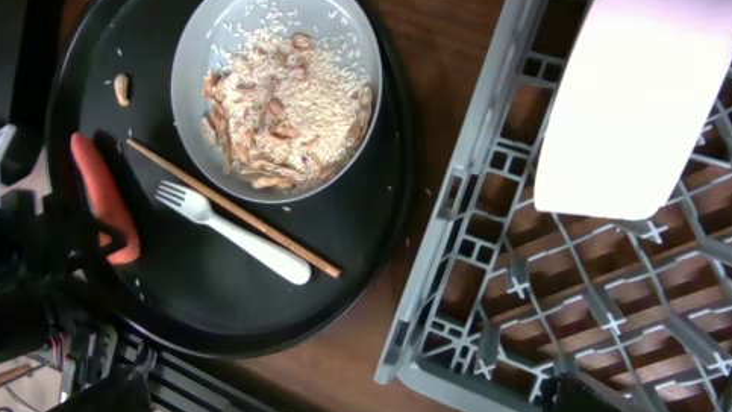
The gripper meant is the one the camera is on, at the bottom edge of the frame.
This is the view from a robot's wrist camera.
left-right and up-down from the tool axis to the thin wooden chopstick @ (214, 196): 12.3 centimeters left / 9.3 centimeters down.
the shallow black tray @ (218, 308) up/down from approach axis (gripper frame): 19.1 centimeters down.
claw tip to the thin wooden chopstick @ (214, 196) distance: 36.5 centimeters.
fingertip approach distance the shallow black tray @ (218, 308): 30.0 centimeters.
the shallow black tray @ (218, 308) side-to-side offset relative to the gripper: 12.2 centimeters left.
